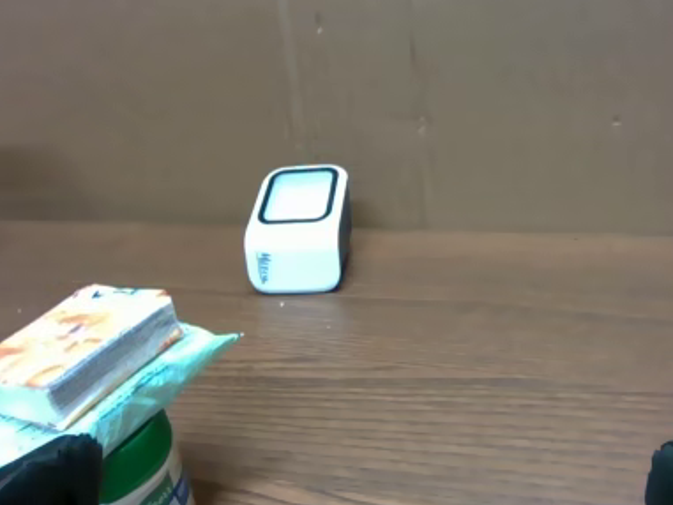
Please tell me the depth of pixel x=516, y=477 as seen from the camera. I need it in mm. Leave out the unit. 313
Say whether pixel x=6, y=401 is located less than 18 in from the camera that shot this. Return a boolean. true
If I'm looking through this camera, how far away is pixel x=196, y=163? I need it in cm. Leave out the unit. 73.6
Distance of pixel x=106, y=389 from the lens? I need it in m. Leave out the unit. 0.255
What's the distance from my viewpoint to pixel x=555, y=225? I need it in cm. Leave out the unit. 59.6
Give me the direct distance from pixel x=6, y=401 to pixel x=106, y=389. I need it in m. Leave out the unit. 0.038
